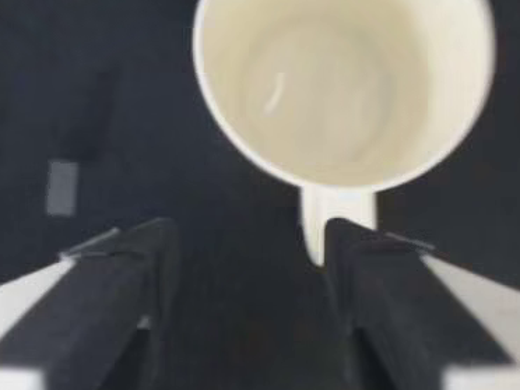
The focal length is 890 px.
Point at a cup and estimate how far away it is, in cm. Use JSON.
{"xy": [344, 48], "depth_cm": 32.5}
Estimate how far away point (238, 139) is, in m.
0.240
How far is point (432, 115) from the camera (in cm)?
28.2
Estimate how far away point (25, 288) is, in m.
0.092
